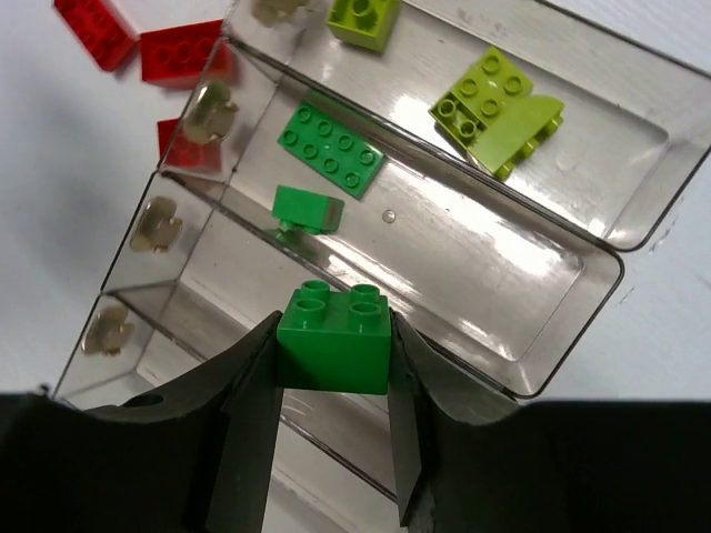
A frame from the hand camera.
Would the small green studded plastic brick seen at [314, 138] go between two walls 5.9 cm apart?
yep

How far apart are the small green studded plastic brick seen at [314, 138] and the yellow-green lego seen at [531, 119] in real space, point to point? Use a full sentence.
The estimated distance from the yellow-green lego seen at [531, 119] to the small green studded plastic brick seen at [314, 138] is 12.4 cm.

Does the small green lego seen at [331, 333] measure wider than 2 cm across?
yep

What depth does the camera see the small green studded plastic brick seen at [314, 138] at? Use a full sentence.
The camera depth at the small green studded plastic brick seen at [314, 138] is 26.8 cm.

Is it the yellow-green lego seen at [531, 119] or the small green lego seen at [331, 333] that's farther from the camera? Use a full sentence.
When the yellow-green lego seen at [531, 119] and the small green lego seen at [331, 333] are compared by camera distance, the farther is the yellow-green lego.

